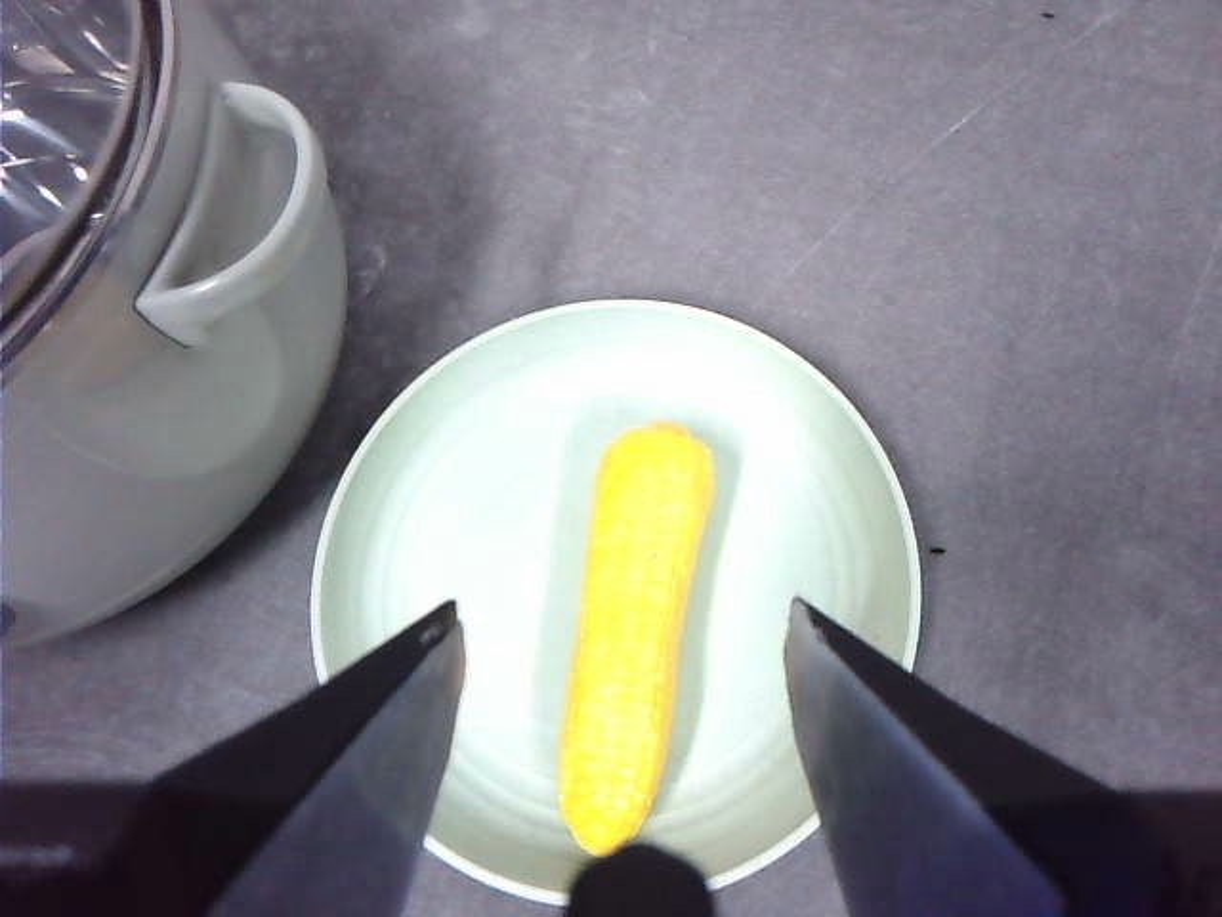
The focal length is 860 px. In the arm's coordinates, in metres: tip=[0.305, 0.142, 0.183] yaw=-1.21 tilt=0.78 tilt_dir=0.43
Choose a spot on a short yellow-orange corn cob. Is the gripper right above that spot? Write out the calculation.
Short yellow-orange corn cob: pixel (636, 631)
Spot straight below the gripper: (651, 722)
Offset right in the picture: about -0.005 m
Offset up in the picture: about 0.026 m
Picture right, in the arm's axes = (cos(yaw), sin(yaw)) = (cos(-1.21), sin(-1.21)) = (0.353, -0.936)
Picture up, in the arm's axes = (-sin(yaw), cos(yaw)) = (0.936, 0.353)
Move = offset right * picture right + offset up * picture up = -0.005 * (0.353, -0.936) + 0.026 * (0.936, 0.353) = (0.023, 0.014) m
Target = tip + move = (0.305, 0.142) + (0.023, 0.014) = (0.328, 0.156) m
Distance to move = sqrt(0.023^2 + 0.014^2) = 0.027 m
Lined up (within 0.02 m)? 0.027 >= 0.02, so no
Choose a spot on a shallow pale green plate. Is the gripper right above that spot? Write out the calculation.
Shallow pale green plate: pixel (457, 497)
Spot straight below the gripper: (651, 722)
Offset right in the picture: about -0.073 m
Offset up in the picture: about 0.083 m
Picture right, in the arm's axes = (cos(yaw), sin(yaw)) = (cos(-1.21), sin(-1.21)) = (0.353, -0.936)
Picture up, in the arm's axes = (-sin(yaw), cos(yaw)) = (0.936, 0.353)
Move = offset right * picture right + offset up * picture up = -0.073 * (0.353, -0.936) + 0.083 * (0.936, 0.353) = (0.052, 0.098) m
Target = tip + move = (0.305, 0.142) + (0.052, 0.098) = (0.357, 0.240) m
Distance to move = sqrt(0.052^2 + 0.098^2) = 0.111 m
Lined up (within 0.02 m)? 0.111 >= 0.02, so no
